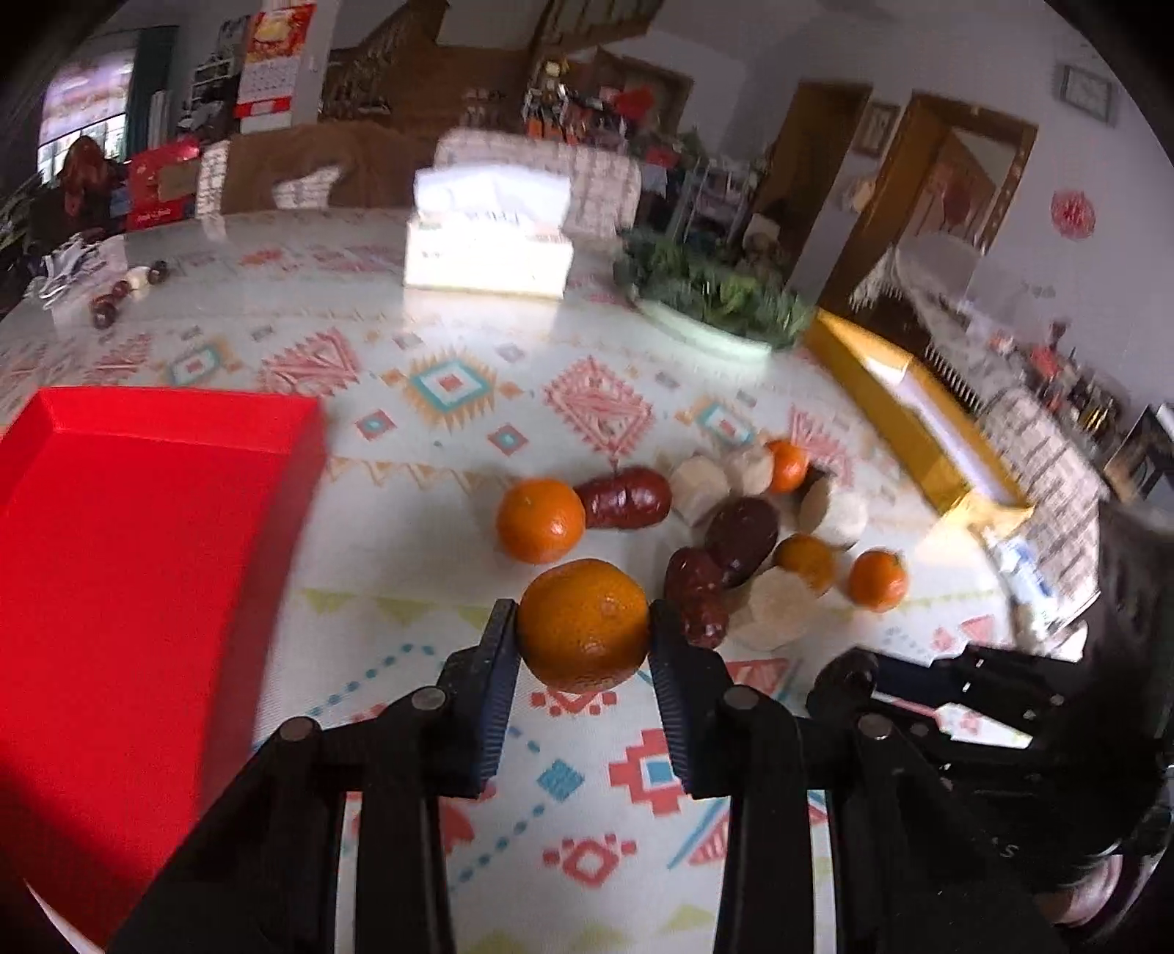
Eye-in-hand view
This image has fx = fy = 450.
bigger irl out of the orange at column 580, row 614 and the white tissue box at column 458, row 253: the white tissue box
the depth move for the white tissue box at column 458, row 253 to reach the orange at column 580, row 614, relative to the camera, is closer
Sliding the white tissue box at column 458, row 253 over to the orange at column 580, row 614 would move it in the image in this vertical direction: down.
